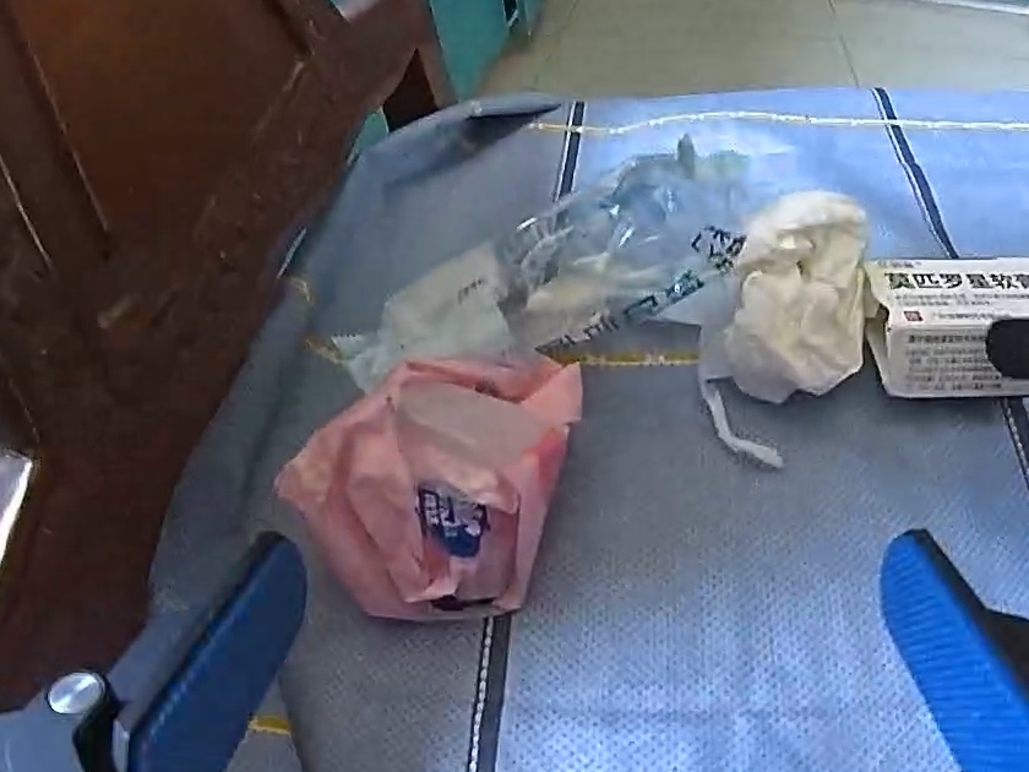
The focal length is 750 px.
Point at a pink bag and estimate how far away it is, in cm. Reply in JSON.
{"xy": [425, 488], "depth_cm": 17.4}
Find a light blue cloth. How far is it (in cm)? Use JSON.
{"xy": [697, 666], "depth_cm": 17.8}
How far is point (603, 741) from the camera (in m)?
0.166
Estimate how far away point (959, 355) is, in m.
0.210
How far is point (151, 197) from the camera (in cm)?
16.7
